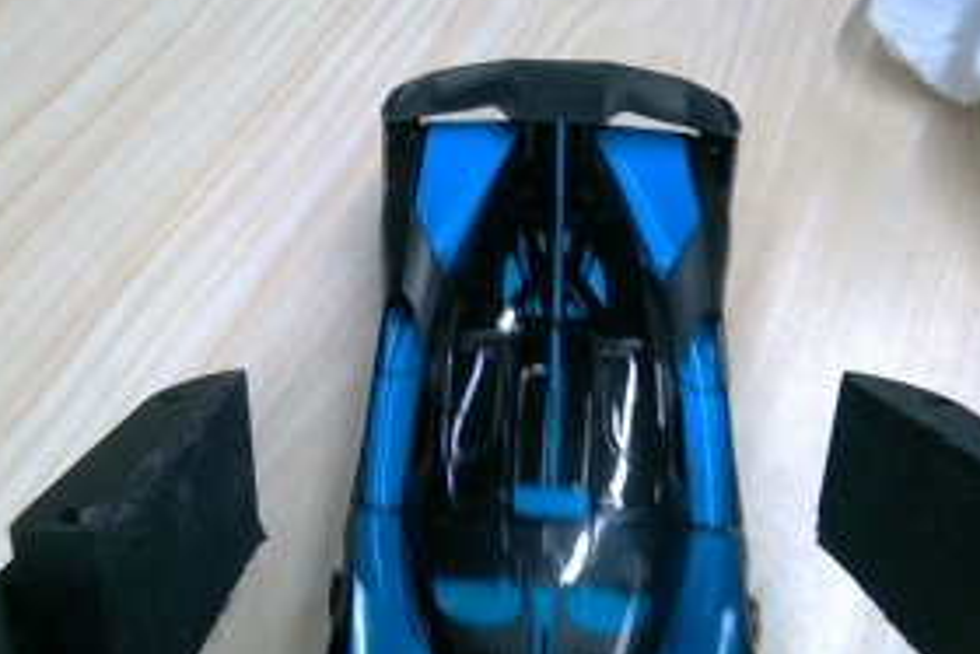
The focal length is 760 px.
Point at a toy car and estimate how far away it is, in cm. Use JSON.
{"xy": [540, 641], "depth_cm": 11.5}
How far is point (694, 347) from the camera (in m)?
0.132
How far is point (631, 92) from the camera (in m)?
0.146
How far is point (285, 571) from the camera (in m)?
0.143
